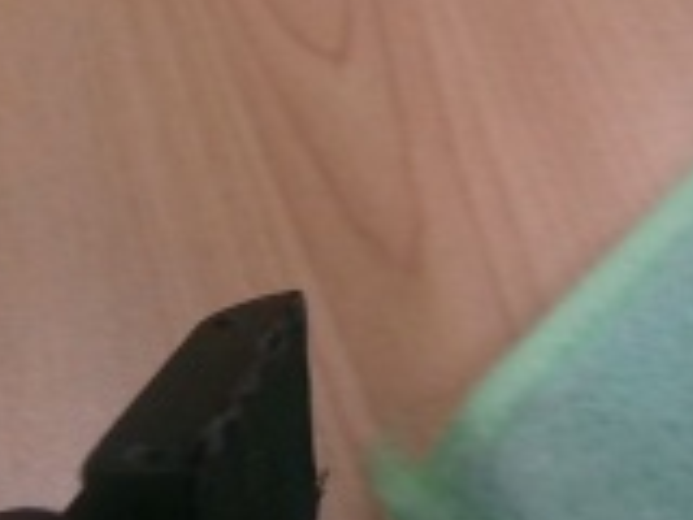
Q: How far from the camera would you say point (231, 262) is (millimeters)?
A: Around 144 millimeters.
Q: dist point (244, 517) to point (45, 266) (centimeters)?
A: Best guess: 8.6 centimeters.
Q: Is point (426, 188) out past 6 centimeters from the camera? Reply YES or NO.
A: YES.
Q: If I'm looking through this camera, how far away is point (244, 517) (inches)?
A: About 3.0 inches.
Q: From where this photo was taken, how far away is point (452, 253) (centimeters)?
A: Roughly 13.5 centimeters from the viewpoint.
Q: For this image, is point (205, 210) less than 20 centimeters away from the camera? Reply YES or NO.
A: YES.
